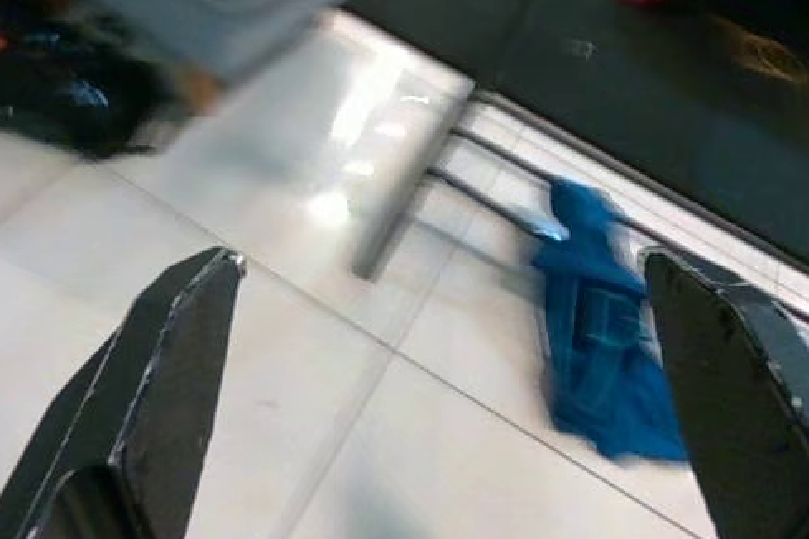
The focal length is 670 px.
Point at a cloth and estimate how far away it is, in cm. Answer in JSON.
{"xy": [609, 392], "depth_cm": 92.8}
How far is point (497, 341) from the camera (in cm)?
97.4
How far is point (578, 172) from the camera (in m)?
1.228
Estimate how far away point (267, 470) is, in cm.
76.6
